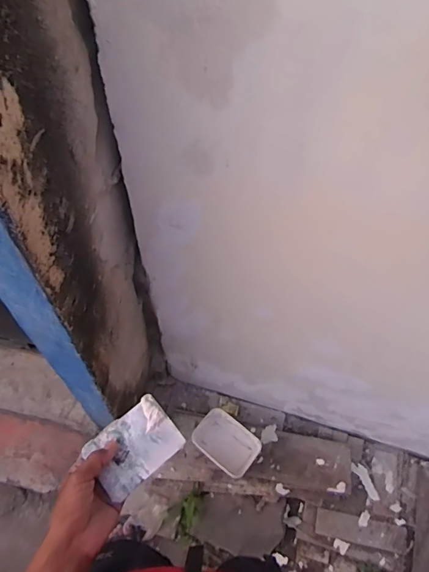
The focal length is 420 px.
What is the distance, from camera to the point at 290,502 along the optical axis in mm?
1394

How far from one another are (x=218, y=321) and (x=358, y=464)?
771 mm

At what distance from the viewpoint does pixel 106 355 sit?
921 mm

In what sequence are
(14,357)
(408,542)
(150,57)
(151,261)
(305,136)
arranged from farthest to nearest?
(14,357), (408,542), (151,261), (305,136), (150,57)

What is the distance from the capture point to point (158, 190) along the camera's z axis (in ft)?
2.340

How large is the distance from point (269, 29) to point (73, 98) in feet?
0.832

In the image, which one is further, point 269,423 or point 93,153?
point 269,423

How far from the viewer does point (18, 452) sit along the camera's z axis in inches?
56.13

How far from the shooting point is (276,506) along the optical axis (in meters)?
1.358

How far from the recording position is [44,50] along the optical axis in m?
0.459

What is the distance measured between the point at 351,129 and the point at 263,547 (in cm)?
126.9

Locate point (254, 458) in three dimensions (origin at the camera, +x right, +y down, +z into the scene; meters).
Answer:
(0.126, 0.539, 1.326)

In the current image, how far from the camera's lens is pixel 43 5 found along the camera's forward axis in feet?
1.430

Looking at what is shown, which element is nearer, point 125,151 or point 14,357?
point 125,151

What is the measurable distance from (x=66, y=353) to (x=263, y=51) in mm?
570

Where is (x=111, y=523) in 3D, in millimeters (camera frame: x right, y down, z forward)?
(-115, 264, 471)

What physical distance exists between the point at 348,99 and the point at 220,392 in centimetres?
111.5

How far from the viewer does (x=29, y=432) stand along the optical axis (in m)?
1.446

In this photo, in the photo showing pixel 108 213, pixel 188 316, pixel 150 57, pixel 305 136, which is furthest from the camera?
pixel 188 316

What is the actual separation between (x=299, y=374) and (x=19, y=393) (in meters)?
0.948

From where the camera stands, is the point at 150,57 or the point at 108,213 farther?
the point at 108,213

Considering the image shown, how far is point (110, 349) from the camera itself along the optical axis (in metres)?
0.936

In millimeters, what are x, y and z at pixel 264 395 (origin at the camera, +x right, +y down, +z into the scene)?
(165, 357, 1384)
